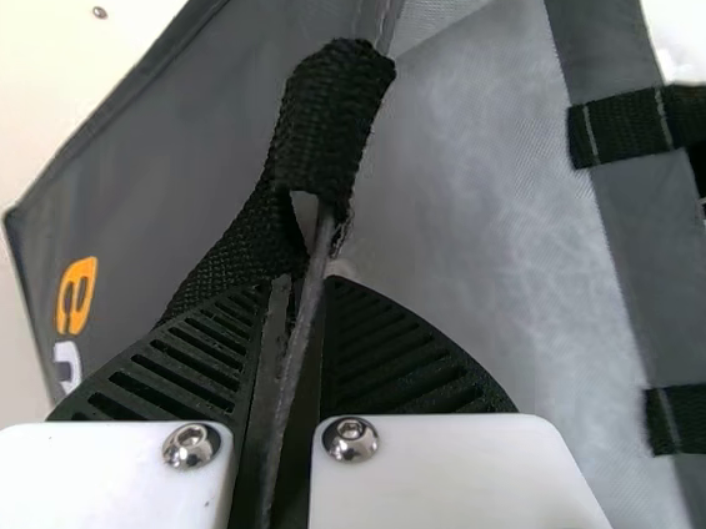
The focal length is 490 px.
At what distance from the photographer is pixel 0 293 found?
1.318 ft

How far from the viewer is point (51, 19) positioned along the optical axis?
501mm

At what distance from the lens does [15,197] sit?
1.413ft

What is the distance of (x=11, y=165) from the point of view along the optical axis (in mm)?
437

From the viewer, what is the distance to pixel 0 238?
0.41 meters

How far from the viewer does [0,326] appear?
39.5cm

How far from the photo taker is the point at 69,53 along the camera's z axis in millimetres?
501
